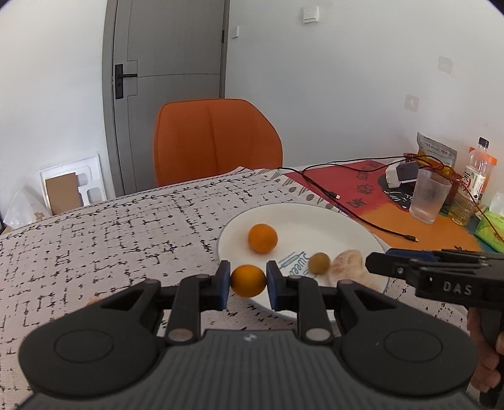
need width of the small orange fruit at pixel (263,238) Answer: 37 millimetres
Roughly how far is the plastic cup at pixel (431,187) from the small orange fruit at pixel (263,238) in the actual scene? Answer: 377 millimetres
